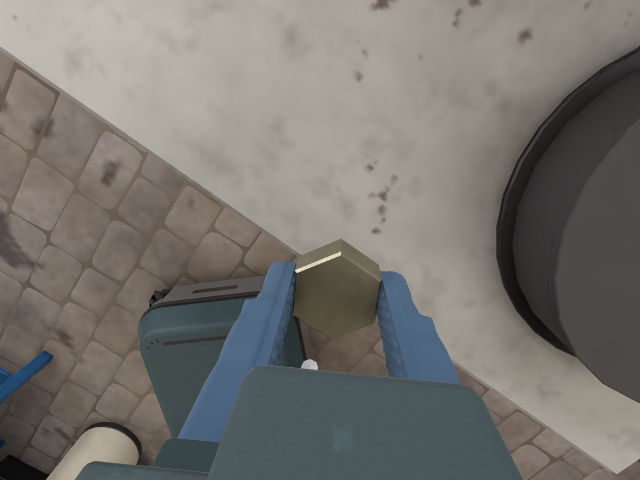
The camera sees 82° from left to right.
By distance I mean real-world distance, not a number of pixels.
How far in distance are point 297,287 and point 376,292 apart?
3.3 centimetres

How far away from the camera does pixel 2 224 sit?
1204 mm

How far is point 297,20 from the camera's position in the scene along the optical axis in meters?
0.217

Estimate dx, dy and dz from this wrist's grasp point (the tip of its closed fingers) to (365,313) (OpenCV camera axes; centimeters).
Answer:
(1.2, 1.2, -1.1)

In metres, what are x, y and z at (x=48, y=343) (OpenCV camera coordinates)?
(-0.996, 0.380, 1.350)

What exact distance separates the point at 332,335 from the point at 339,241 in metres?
0.041

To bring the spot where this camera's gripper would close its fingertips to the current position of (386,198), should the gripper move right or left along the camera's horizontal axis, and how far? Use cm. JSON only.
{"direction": "right", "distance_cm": 3.8}

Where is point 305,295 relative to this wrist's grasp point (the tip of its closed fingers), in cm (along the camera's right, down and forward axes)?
(-1.3, 0.4, -1.2)

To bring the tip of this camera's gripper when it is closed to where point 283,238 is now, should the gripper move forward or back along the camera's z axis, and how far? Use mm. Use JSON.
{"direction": "forward", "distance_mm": 95}

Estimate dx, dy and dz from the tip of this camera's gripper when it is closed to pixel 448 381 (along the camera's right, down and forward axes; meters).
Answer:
(0.026, 0.018, -0.071)

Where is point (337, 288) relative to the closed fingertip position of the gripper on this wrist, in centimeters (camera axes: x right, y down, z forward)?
(0.0, 0.1, -1.4)

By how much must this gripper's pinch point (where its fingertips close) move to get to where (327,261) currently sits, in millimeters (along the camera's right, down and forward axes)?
(-4, -11, -18)

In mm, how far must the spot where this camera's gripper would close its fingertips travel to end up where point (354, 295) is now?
15

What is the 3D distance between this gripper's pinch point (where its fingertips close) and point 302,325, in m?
0.981

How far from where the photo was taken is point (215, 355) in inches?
39.95

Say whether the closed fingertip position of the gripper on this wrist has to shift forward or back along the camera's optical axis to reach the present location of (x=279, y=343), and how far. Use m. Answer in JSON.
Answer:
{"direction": "back", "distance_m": 0.048}

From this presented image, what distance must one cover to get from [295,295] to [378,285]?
0.035 metres

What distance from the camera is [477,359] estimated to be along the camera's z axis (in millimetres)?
287

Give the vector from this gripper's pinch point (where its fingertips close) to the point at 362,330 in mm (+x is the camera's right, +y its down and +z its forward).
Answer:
(138, 290, 1091)

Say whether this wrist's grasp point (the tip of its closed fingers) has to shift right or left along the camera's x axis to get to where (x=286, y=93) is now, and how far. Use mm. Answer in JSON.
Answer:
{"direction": "left", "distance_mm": 28}
